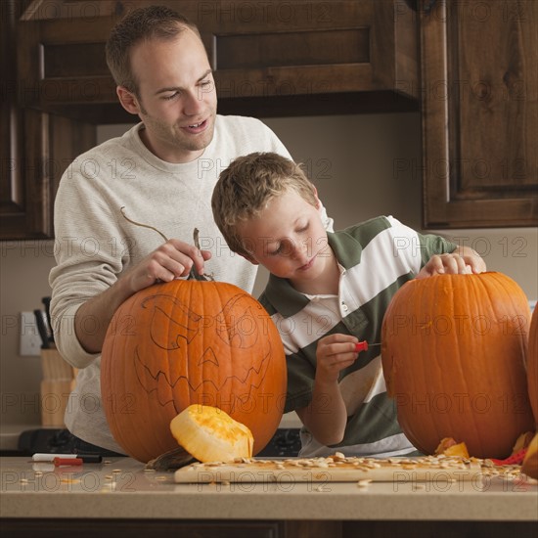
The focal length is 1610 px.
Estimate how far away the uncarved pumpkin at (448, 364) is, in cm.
264.8
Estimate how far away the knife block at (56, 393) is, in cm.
525.4
